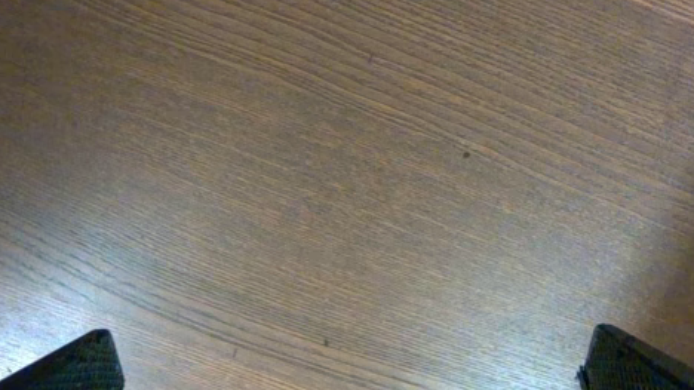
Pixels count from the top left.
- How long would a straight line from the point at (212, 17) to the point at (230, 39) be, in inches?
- 0.6 inches
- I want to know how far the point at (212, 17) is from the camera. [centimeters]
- 26.1 centimeters
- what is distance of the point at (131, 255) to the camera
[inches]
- 11.6 inches
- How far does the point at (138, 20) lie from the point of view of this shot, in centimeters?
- 26.4 centimeters
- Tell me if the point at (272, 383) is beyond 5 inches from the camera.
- yes
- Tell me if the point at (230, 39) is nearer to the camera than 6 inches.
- no
